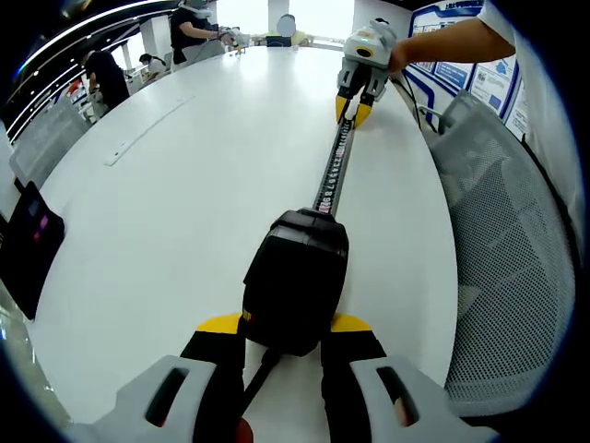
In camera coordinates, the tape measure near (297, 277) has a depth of 7.7 centimeters.
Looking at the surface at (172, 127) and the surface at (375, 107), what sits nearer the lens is the surface at (172, 127).
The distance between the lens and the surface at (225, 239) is 18.5 centimeters.
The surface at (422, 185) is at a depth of 23.7 centimeters.
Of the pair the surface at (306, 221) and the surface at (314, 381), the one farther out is the surface at (314, 381).
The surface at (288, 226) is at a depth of 8.5 centimeters.
